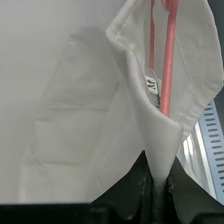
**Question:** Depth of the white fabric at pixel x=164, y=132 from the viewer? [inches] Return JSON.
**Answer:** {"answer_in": 4}

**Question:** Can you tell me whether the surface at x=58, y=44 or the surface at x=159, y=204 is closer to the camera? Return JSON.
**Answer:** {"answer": "surface at x=159, y=204"}

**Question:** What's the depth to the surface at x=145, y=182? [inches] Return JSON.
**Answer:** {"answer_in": 4}

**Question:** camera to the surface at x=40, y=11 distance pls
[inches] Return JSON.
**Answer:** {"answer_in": 25}

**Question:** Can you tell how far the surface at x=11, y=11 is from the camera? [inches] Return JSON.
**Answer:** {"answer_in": 25}

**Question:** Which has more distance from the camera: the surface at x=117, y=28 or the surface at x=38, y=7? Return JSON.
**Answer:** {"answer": "surface at x=38, y=7"}

